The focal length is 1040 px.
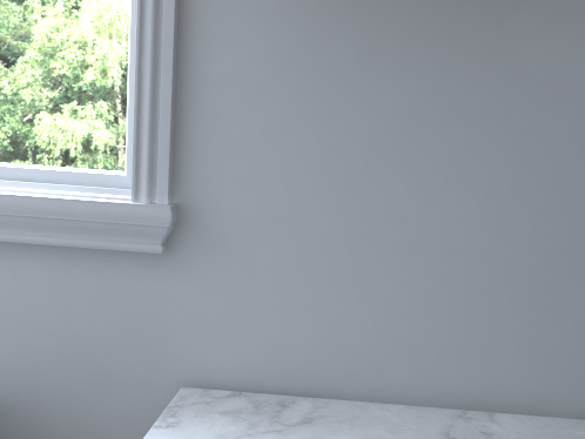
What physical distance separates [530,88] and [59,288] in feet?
3.29

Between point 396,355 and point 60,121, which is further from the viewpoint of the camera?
point 60,121

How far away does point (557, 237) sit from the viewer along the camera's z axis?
6.48 ft

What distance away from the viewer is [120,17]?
14.1 metres

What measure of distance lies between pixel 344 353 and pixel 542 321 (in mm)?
393

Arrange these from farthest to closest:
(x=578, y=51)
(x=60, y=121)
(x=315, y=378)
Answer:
(x=60, y=121) → (x=315, y=378) → (x=578, y=51)

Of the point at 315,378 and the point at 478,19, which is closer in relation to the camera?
the point at 478,19

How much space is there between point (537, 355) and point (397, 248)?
0.35m

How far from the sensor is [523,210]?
1976 mm

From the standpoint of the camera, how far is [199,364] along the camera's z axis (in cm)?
209

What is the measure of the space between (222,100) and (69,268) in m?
0.46

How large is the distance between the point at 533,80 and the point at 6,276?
110cm

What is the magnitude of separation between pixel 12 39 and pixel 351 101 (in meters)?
12.7

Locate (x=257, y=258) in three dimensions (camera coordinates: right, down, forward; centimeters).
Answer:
(-7, 8, 205)

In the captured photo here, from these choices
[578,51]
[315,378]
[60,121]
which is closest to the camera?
[578,51]

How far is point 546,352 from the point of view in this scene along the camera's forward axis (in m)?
2.01

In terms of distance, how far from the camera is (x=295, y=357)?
2070 mm

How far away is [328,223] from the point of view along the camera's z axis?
2024 mm

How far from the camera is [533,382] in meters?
2.02

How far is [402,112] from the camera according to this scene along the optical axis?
6.49 feet

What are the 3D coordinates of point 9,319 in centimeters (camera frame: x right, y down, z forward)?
(-57, 20, 213)

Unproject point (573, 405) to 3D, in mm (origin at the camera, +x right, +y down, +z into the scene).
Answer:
(555, 367, 2016)

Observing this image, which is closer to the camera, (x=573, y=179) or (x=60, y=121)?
(x=573, y=179)
